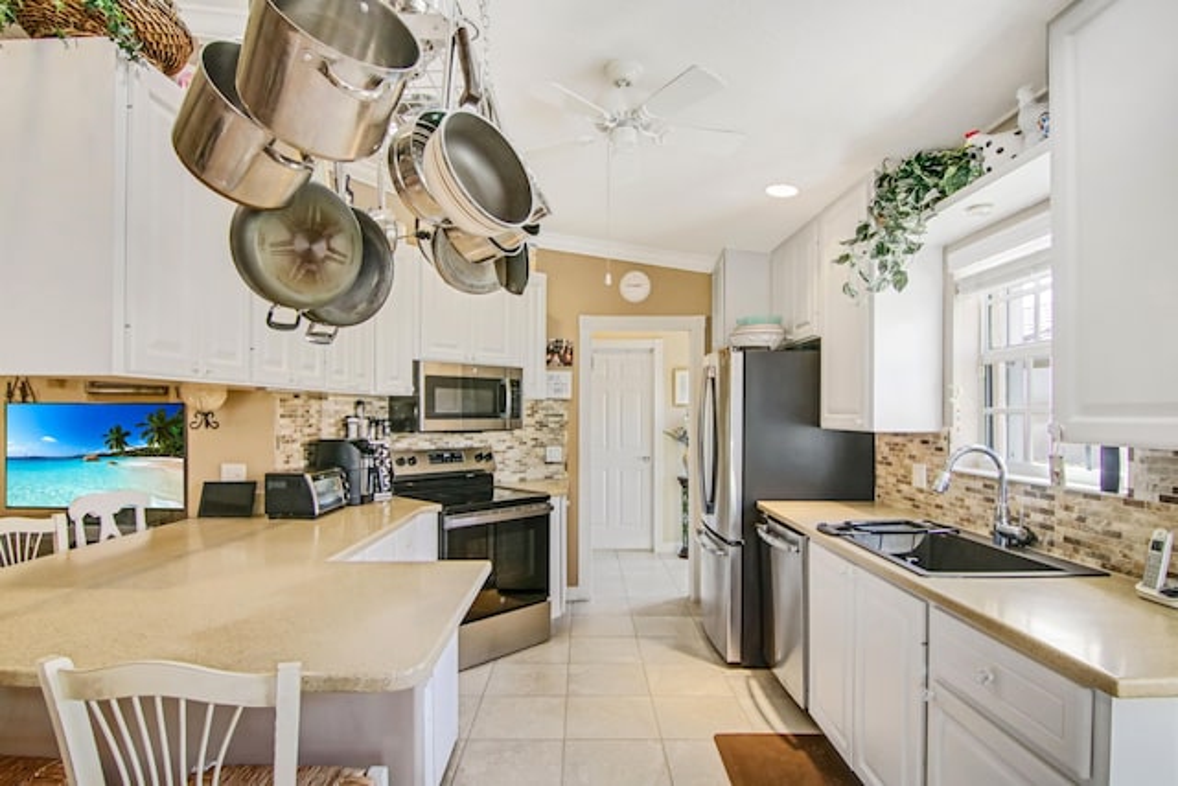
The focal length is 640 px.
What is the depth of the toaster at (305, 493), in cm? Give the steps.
Edge pixels: (263, 496), (347, 492)
Real size ≈ 34.1 cm
Apparent size = √((347 - 263)² + (496 - 492)²) = 84 px
Depth = focal length × real size / apparent size = 640 × 34.1 / 84 = 259.8 cm
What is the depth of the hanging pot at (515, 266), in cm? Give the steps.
Edge pixels: (522, 245), (522, 295)
Real size ≈ 14.5 cm
Apparent size = 295 - 245 = 50 px
Depth = focal length × real size / apparent size = 640 × 14.5 / 50 = 185.6 cm
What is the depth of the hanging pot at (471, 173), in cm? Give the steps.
Edge pixels: (446, 111), (523, 227)
Real size ≈ 28.9 cm
Apparent size = √((523 - 446)² + (227 - 111)²) = 139 px
Depth = focal length × real size / apparent size = 640 × 28.9 / 139 = 133.1 cm
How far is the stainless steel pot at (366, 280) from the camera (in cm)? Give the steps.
Edge pixels: (367, 213), (316, 324)
Real size ≈ 34.3 cm
Apparent size = √((367 - 316)² + (324 - 213)²) = 122 px
Depth = focal length × real size / apparent size = 640 × 34.3 / 122 = 179.9 cm
